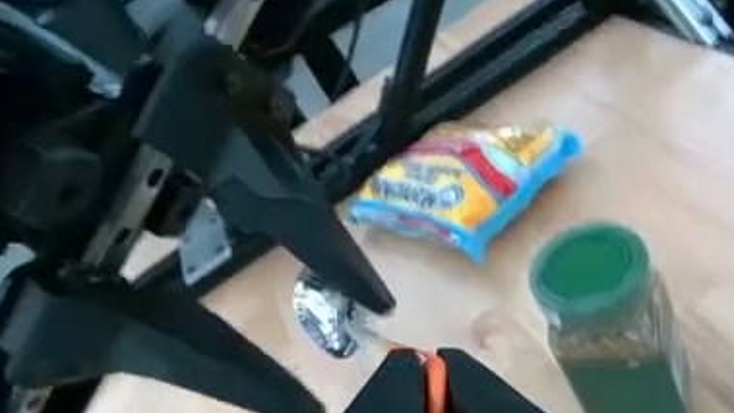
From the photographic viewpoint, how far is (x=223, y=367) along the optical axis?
0.537ft

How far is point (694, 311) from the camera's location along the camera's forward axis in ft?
1.04

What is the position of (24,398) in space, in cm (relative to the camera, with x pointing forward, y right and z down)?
(18.2, -10.3, 5.7)

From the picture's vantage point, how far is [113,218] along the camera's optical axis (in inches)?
7.06

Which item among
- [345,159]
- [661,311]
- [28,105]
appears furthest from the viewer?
[345,159]

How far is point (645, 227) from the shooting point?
373 millimetres

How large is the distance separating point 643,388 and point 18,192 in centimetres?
23.2

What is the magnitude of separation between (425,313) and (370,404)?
33.5 centimetres

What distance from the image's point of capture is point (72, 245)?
17.7 centimetres

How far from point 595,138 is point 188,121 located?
0.36 meters

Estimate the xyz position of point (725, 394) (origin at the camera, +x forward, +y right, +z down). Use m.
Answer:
(0.280, 0.164, 0.086)

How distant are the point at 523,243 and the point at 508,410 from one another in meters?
0.34

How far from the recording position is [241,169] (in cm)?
16.1

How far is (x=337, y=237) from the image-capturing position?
162mm

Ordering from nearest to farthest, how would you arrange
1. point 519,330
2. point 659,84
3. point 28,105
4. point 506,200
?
point 28,105, point 519,330, point 506,200, point 659,84

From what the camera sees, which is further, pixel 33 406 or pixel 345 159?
pixel 345 159

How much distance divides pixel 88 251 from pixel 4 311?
27mm

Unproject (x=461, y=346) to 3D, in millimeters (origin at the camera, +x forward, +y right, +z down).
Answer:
(376, 58, 85)

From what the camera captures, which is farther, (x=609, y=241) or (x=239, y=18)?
(x=609, y=241)

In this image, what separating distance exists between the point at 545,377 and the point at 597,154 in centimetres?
17.9

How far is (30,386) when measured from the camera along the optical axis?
167mm

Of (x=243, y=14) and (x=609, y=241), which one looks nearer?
(x=243, y=14)

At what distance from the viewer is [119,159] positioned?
0.18m
